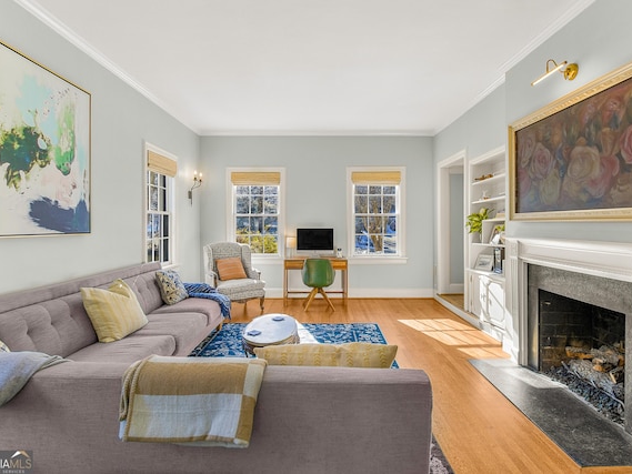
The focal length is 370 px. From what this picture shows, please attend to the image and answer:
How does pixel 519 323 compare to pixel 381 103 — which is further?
pixel 381 103

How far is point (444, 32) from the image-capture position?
2981 mm

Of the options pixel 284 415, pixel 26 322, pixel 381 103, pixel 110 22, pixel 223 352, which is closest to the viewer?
pixel 284 415

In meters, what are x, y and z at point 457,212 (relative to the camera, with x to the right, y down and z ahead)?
(2.35, -0.41, 6.11)

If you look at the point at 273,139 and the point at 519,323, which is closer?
the point at 519,323

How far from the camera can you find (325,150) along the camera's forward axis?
20.3 feet

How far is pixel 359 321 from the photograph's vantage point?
484cm

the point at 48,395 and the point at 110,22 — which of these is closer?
the point at 48,395

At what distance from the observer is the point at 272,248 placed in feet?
20.5

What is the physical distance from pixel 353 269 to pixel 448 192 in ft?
6.51

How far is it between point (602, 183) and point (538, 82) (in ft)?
3.70

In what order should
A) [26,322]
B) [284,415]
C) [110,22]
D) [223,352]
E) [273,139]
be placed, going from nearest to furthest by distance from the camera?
[284,415], [26,322], [110,22], [223,352], [273,139]

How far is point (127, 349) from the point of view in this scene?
8.08ft

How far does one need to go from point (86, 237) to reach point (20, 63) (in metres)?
1.37

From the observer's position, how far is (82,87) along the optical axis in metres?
3.13

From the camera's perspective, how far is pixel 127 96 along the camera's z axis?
3.87 m

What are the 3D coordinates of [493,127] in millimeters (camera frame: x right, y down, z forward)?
(2015, -1247, 4162)

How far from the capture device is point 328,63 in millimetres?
3538

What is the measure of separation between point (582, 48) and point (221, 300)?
383 centimetres

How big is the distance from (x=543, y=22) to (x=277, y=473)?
138 inches

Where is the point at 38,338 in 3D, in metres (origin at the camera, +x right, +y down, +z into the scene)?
(-1.65, 0.60, 2.19)

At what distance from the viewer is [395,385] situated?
3.93 ft

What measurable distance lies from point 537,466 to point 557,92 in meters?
2.62
